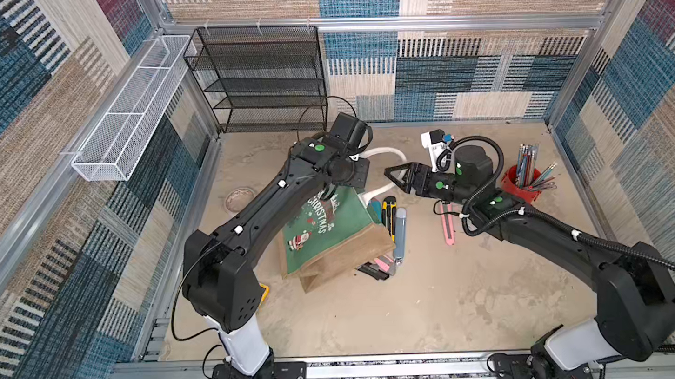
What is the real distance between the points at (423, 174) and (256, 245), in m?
0.376
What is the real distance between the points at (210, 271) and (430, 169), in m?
0.439
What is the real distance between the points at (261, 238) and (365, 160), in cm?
32.7
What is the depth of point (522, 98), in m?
1.207
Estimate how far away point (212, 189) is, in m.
1.080
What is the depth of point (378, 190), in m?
0.797
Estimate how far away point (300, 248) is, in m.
0.841
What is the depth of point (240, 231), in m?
0.473
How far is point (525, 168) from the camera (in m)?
0.960
